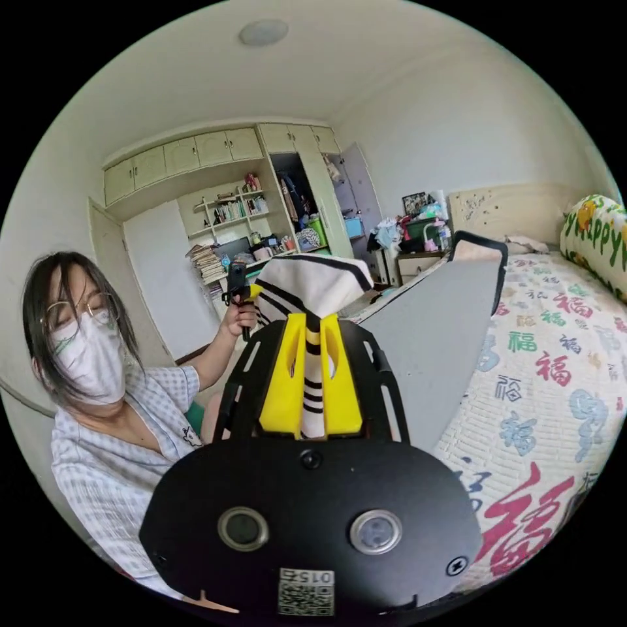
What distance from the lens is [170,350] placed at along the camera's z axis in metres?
2.172

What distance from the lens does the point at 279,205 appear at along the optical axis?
211.7cm

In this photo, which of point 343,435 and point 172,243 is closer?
point 343,435

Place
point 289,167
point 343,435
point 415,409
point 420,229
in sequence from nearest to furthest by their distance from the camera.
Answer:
1. point 343,435
2. point 415,409
3. point 420,229
4. point 289,167

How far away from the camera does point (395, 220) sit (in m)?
1.919

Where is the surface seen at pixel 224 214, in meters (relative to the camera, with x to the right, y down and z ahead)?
(-1.239, -1.415, 2.123)

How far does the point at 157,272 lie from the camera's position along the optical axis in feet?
6.424

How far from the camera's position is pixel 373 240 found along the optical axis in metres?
2.048

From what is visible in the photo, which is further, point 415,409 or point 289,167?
point 289,167

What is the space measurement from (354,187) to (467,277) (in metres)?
2.444

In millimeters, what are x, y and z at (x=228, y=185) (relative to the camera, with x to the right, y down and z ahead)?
(-1300, -1984, 2178)

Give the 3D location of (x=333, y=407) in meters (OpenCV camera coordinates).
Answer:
(0.007, 0.034, 0.065)

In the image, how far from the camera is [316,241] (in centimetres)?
239.4

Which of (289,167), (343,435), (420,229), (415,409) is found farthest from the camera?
(289,167)

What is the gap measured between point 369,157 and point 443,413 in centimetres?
303.7

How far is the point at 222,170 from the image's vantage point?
1783 millimetres

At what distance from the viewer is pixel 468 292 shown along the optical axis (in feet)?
2.130

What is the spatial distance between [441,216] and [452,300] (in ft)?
5.043

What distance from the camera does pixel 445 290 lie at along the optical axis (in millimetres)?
761

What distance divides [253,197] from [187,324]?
2.056 meters

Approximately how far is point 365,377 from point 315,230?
101.74 inches

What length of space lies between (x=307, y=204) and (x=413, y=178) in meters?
1.453

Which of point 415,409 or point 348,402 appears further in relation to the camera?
point 415,409
